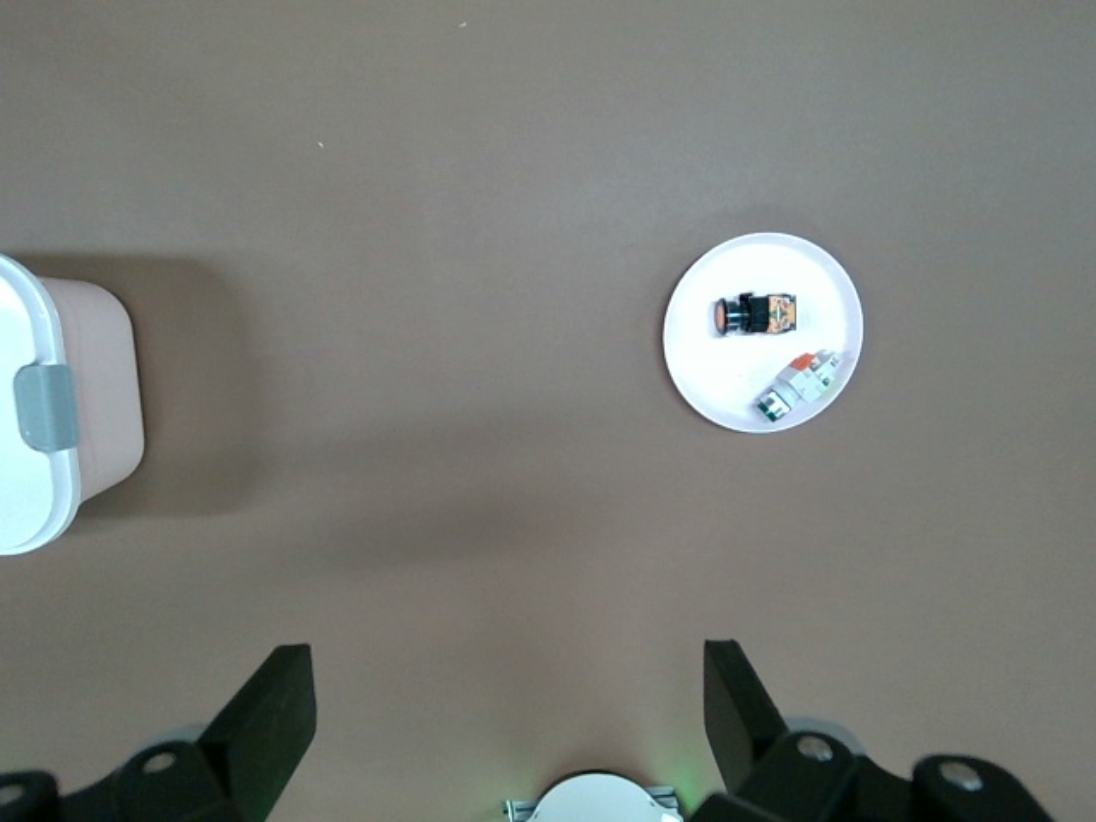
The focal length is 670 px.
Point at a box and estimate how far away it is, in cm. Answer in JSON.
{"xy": [50, 406], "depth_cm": 49.1}
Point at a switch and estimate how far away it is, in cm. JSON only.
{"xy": [749, 315], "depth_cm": 60.4}
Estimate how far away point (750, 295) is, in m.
0.610
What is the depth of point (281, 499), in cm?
66.5
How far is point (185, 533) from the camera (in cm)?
67.2
